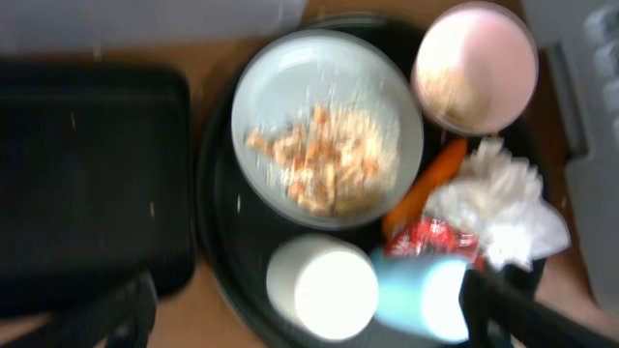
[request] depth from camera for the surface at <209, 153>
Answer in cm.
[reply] 28.1 centimeters.
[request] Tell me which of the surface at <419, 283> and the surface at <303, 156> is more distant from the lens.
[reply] The surface at <303, 156>.
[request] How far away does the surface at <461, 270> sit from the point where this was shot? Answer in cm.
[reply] 22.9 centimeters.
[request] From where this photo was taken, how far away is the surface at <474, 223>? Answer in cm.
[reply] 27.6 centimeters.
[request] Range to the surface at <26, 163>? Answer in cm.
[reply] 25.8 centimeters.
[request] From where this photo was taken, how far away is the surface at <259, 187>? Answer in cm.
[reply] 28.9 centimeters.
